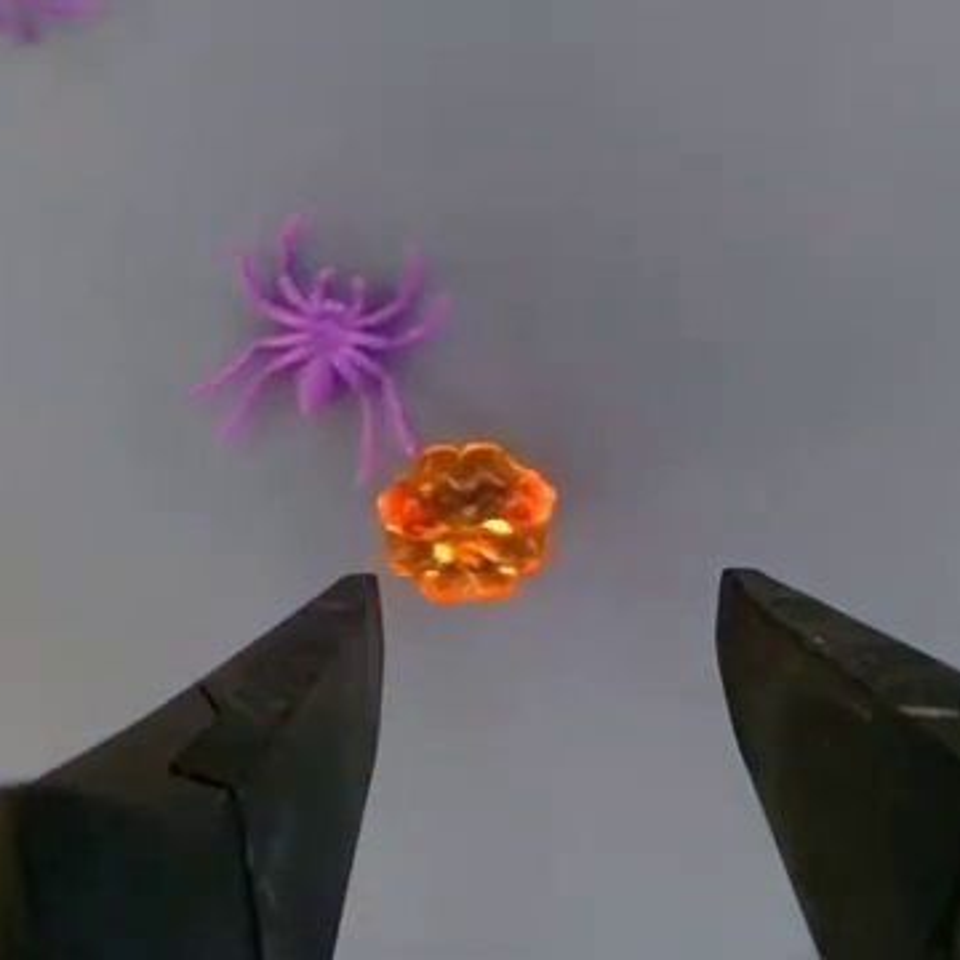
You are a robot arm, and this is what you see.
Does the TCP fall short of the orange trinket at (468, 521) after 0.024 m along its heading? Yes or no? no
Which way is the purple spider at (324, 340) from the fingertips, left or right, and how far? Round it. 1 in left
